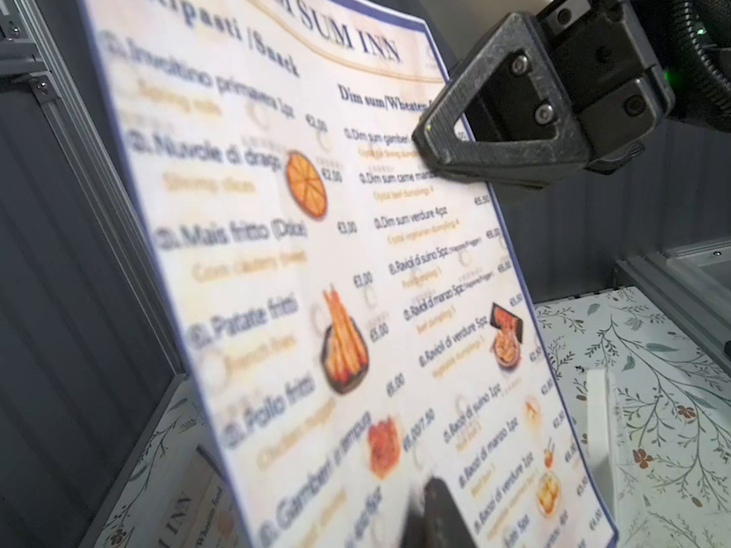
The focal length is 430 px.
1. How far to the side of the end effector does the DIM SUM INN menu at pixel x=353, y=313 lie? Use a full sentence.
Measured sideways from the fingers, the position of the DIM SUM INN menu at pixel x=353, y=313 is 0.6cm to the left.
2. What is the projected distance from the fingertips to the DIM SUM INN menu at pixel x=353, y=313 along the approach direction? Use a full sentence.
The remaining forward travel before the fingers are even with the DIM SUM INN menu at pixel x=353, y=313 is 1.6cm.
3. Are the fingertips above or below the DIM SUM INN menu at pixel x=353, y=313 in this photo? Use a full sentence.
The fingertips appear below the DIM SUM INN menu at pixel x=353, y=313 in the photo.
